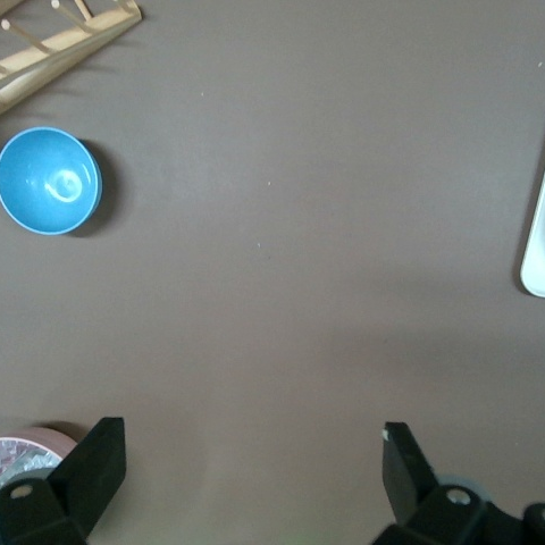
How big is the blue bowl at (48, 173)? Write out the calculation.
Real size ~ 13.2 cm
Edge pixels: (11, 217), (83, 145)
Size in the image = sqrt((83 - 11)**2 + (217 - 145)**2) = 102 px
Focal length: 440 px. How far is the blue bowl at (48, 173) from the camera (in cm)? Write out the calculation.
Depth = focal length * real size / size in the image = 440 * 13.2 / 102 = 56.9 cm
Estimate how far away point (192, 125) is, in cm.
59.6
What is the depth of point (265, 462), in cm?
65.9
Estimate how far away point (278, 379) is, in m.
0.641
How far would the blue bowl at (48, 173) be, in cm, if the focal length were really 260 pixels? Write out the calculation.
Depth = focal length * real size / size in the image = 260 * 13.2 / 102 = 33.6 cm
